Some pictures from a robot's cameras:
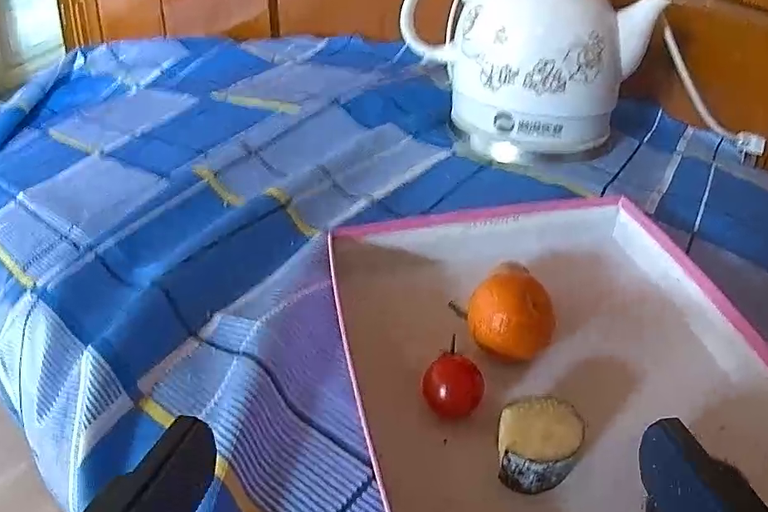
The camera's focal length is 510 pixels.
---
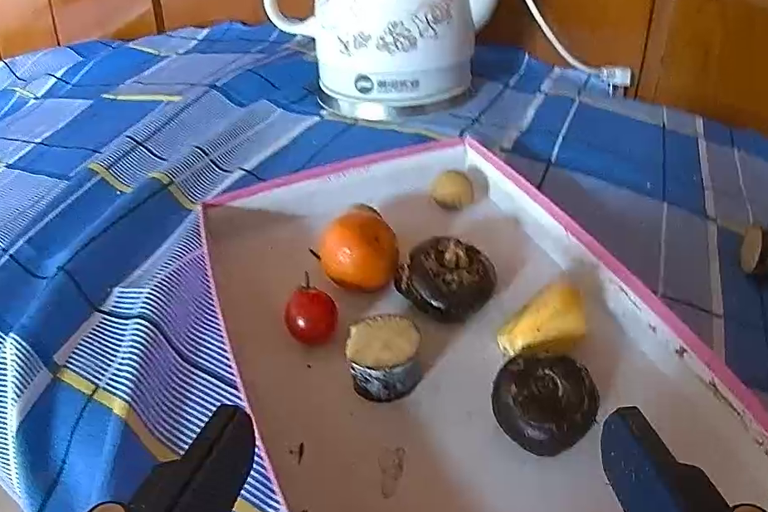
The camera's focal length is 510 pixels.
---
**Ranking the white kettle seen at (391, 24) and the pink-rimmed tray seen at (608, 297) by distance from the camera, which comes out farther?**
The white kettle

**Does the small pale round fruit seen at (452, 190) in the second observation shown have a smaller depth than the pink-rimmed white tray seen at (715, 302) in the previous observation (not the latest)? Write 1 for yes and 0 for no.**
0

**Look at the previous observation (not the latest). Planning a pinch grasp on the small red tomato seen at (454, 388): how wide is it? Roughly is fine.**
26 mm

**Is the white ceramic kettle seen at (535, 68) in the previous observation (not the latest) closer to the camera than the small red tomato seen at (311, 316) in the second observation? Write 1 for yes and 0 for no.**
0

